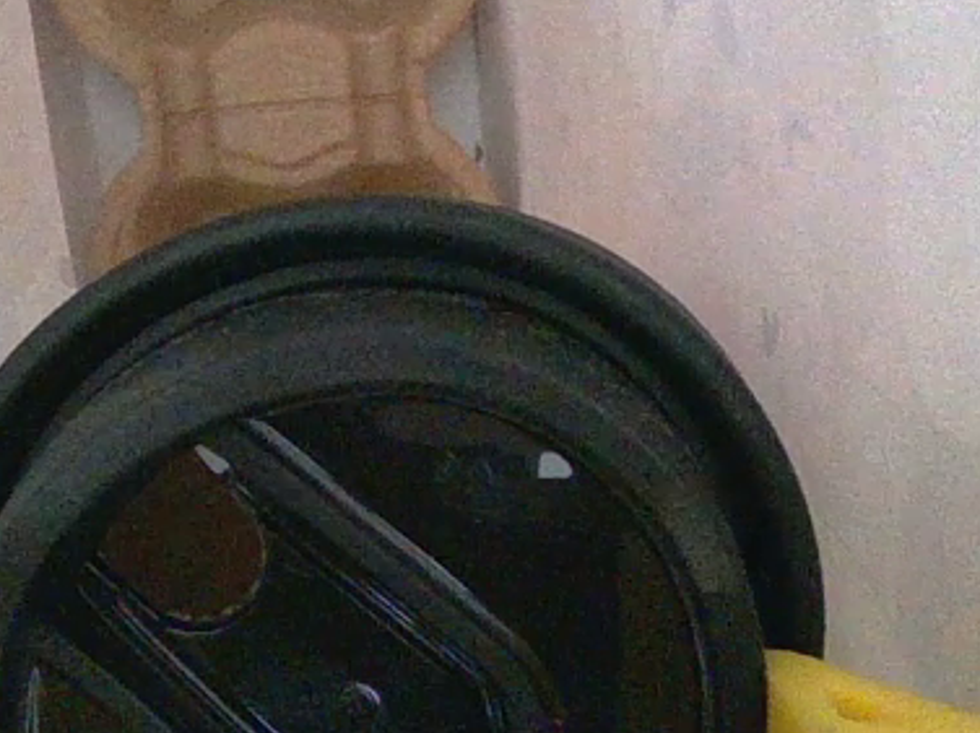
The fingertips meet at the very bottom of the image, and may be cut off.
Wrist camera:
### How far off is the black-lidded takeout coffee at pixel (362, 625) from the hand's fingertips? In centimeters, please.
1.3

